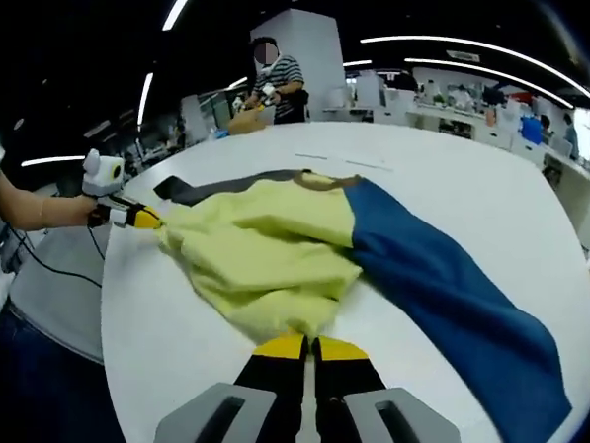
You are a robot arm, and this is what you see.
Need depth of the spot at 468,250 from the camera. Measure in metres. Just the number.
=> 0.174
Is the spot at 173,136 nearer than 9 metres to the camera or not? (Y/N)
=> Y
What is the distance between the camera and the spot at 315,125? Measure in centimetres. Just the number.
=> 109.0
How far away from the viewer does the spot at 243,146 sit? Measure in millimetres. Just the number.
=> 882
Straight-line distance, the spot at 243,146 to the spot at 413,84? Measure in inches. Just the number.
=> 160.0
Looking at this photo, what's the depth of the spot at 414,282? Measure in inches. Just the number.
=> 5.7
